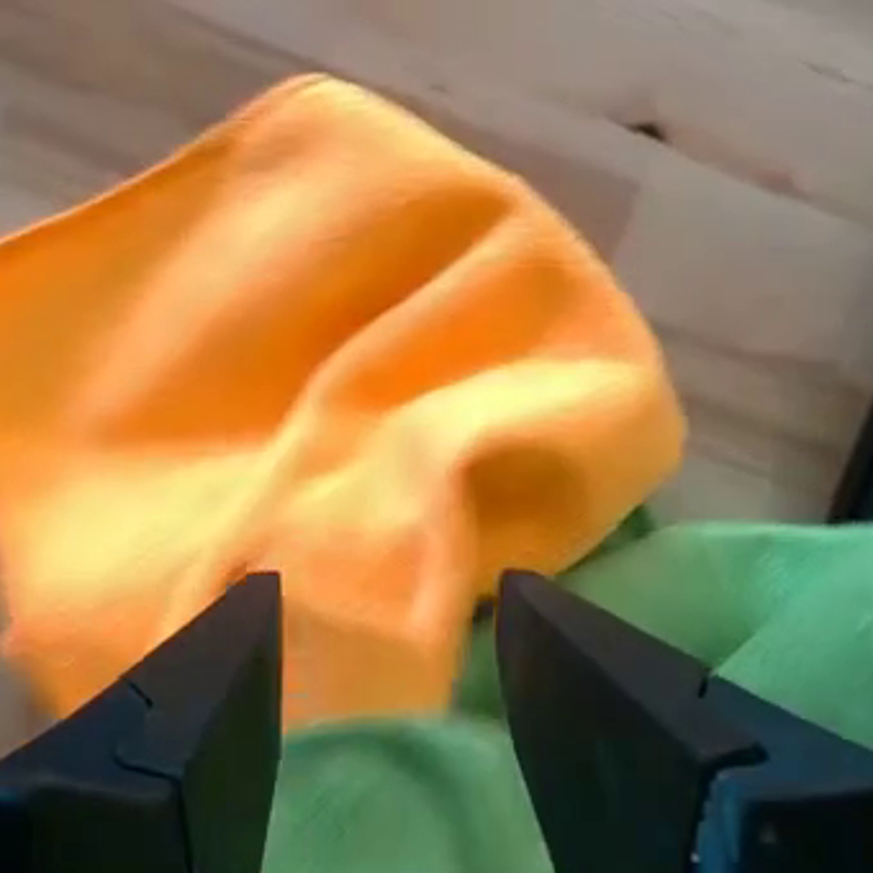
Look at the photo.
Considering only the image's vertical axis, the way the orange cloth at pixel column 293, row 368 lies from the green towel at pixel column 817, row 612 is up.
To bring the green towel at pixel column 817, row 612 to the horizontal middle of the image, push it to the left.
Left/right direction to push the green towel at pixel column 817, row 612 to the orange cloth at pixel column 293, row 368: left.
